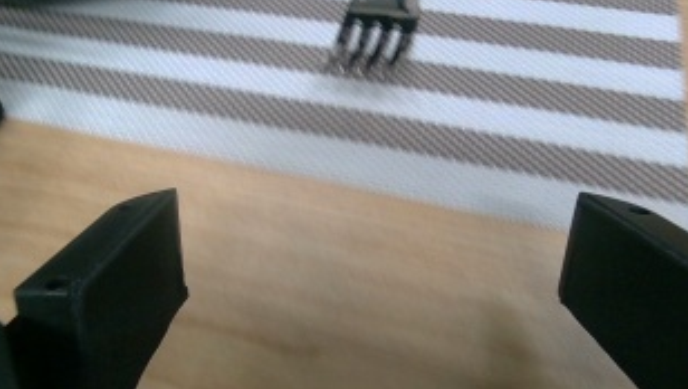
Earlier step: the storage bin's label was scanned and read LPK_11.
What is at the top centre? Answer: It looks like a fork with its tines pointing down.
Compute the norm of the vector from the spot at pixel (48, 106) to the spot at pixel (653, 336). I need it in centimeters. No need to be exact. Say it as you would aloud. Answer: Seventeen centimetres.
Between the spot at pixel (72, 296) and the fork seen at (383, 12), what's the distance? I need it in centimeters. No need to be exact. Say it as you would aloud. Answer: Twelve centimetres.
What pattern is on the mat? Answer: Grey-brown and white stripes
Out of the fork seen at (383, 12) and the spot at pixel (526, 285), which is closer in? Answer: The spot at pixel (526, 285).
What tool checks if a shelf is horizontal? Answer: A spirit level
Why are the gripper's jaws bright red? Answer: They aren't red; they're black
Compute the depth of the spot at pixel (378, 273) in camera coordinates. I need it in centimeters. No need to be exact. Say it as you would aloud. Answer: Twelve centimetres.
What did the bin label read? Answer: LPK_11
